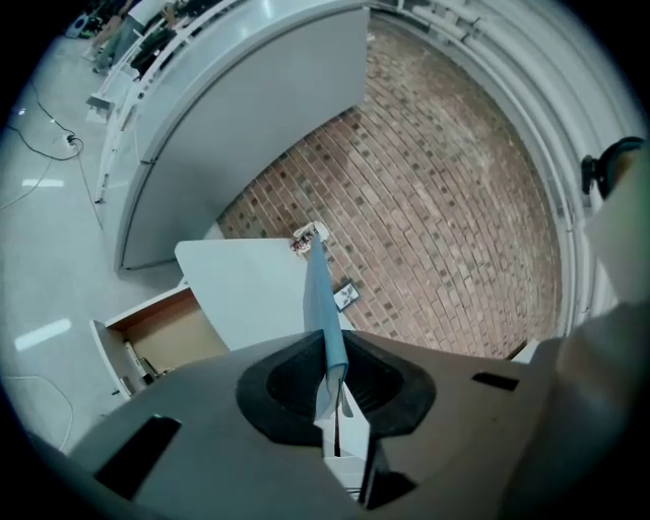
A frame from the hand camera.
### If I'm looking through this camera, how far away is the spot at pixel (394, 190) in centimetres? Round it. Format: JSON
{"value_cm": 68}

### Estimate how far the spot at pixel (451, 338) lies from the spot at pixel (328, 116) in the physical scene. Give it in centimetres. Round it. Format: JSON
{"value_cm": 142}

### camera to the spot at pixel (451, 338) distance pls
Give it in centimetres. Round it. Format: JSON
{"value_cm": 74}

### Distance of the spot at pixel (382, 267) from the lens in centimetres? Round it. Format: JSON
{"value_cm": 75}

